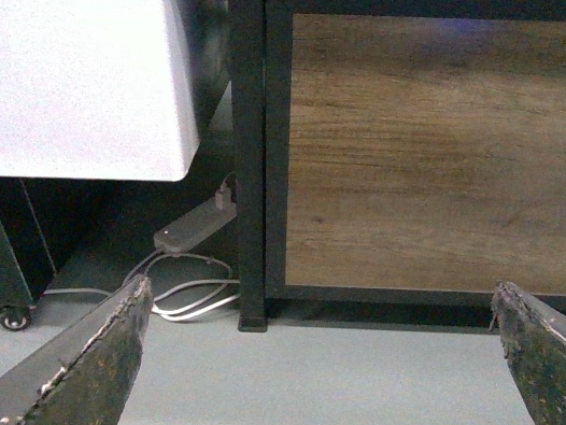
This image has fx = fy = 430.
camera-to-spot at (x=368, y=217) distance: 23.3 inches.
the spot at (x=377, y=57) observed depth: 17.8 inches.
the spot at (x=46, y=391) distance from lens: 2.6 inches.
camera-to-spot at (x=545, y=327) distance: 3.2 inches.
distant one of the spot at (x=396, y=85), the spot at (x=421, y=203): The spot at (x=421, y=203).
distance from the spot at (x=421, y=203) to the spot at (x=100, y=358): 20.8 inches.
